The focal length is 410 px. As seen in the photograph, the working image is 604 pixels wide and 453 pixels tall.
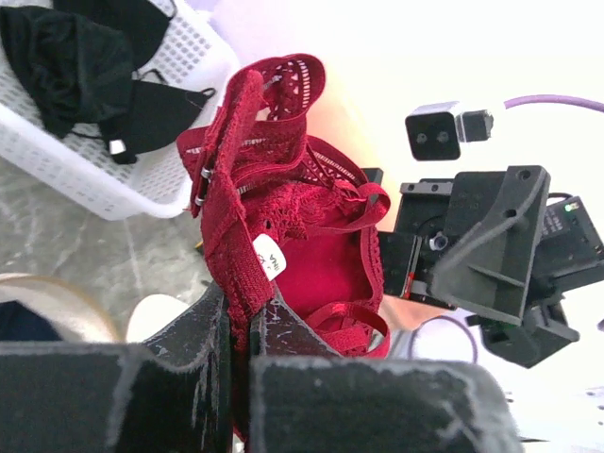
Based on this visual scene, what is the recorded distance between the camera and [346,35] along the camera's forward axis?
0.73 meters

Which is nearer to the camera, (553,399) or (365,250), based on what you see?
(365,250)

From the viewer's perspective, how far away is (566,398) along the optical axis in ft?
1.59

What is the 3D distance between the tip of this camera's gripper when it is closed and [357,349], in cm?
6.4

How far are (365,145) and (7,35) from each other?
1.451ft

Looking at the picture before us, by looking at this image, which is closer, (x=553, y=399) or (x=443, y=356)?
(x=553, y=399)

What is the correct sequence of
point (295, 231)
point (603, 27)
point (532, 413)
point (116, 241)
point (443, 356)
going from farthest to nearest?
point (443, 356), point (603, 27), point (532, 413), point (116, 241), point (295, 231)

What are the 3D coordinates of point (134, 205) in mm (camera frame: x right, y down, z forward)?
(-152, -19, 357)

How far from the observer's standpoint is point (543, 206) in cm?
26.5

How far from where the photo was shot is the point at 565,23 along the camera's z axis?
59.8 cm

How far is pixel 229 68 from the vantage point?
58.7cm

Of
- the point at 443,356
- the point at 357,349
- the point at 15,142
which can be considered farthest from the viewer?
the point at 443,356

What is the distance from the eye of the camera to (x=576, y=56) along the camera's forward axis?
60.5 cm

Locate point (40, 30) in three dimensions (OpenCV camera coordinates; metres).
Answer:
(-0.277, -0.208, 0.405)

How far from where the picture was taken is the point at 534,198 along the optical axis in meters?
0.26

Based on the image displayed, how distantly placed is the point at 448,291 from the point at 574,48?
0.56 m

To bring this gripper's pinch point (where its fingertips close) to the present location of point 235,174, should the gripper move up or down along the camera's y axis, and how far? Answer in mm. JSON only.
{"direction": "up", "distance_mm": 35}

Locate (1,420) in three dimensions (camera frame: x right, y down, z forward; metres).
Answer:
(-0.023, 0.015, 0.029)

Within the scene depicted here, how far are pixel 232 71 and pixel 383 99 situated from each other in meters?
0.29

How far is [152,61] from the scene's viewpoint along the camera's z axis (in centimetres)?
58.1

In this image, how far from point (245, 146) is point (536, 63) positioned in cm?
64.8

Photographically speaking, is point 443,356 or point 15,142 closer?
point 15,142

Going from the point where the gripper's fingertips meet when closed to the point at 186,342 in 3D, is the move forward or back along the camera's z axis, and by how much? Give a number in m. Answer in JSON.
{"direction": "back", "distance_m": 0.070}

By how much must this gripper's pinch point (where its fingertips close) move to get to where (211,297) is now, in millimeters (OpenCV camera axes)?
(-5, 1, -40)

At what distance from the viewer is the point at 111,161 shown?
0.47 meters

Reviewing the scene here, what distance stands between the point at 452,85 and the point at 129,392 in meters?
0.74

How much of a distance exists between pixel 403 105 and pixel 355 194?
0.60 m
